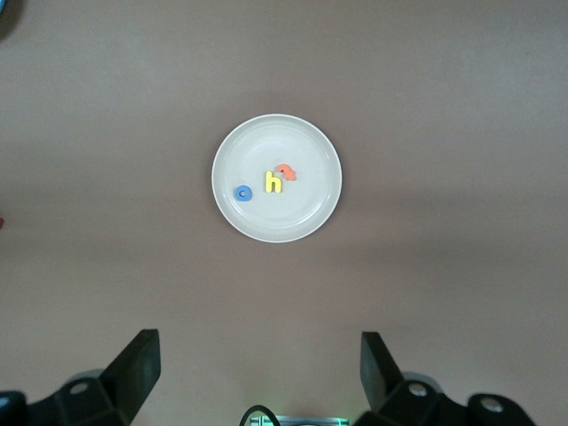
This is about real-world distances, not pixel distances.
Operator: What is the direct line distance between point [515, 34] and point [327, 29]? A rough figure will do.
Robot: Straight line: 271 mm.
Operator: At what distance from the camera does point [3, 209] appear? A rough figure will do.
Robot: Depth: 566 mm.
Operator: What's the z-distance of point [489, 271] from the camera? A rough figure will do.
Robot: That's 590 mm.
